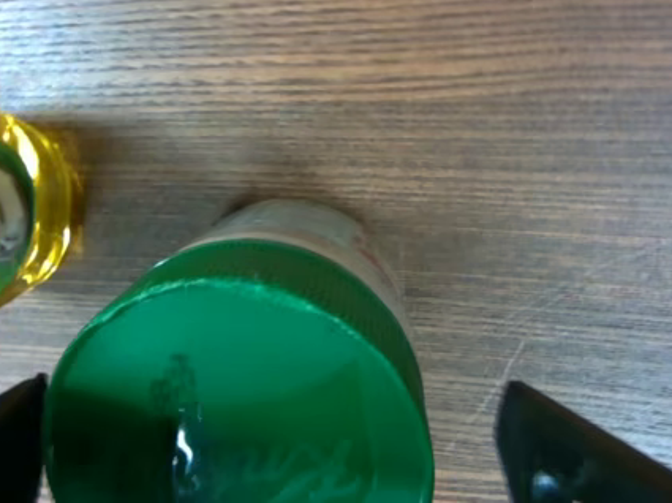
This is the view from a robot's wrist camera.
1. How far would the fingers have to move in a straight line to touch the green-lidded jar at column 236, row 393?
Approximately 1.8 centimeters
